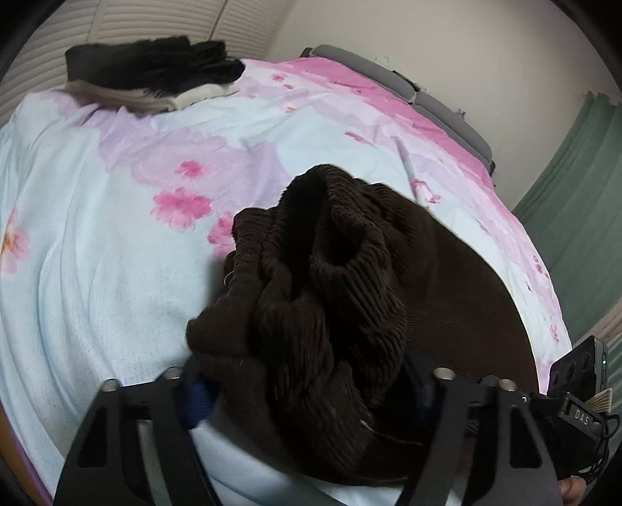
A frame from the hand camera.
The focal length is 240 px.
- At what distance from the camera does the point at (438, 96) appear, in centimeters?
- 151.4 cm, roughly.
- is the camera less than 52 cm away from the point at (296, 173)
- Yep.
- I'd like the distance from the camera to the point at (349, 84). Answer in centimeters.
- Depth: 110.0 cm.
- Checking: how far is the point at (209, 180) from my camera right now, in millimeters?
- Roughly 182 mm.
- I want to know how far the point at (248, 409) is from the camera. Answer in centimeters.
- 7.1 cm or so.
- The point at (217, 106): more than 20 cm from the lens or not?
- Yep.
